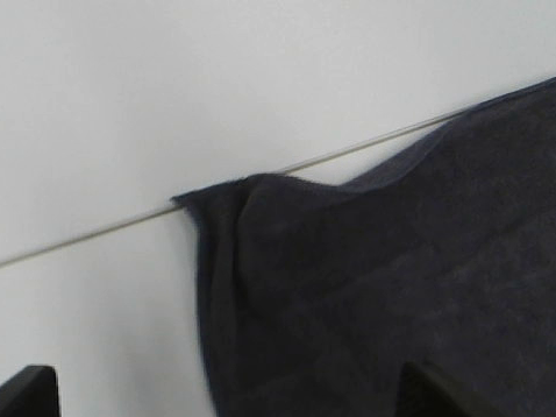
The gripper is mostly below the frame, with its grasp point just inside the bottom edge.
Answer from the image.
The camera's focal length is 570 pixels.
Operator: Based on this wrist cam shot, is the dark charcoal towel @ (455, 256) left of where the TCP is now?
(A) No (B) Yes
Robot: A
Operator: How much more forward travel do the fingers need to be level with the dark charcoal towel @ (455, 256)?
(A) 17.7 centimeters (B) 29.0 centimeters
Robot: A
